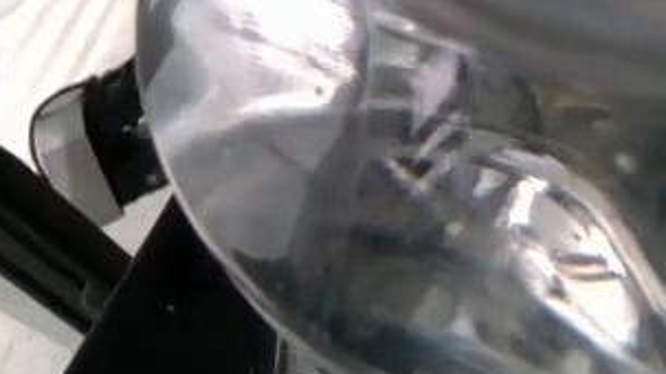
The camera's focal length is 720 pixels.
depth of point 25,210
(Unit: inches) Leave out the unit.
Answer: 13.6
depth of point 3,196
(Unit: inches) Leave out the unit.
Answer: 13.3
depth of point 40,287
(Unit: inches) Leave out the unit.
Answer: 14.4
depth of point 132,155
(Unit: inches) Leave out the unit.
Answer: 28.8
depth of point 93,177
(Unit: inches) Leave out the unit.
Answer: 28.9
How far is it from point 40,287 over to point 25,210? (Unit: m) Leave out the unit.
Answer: 0.042
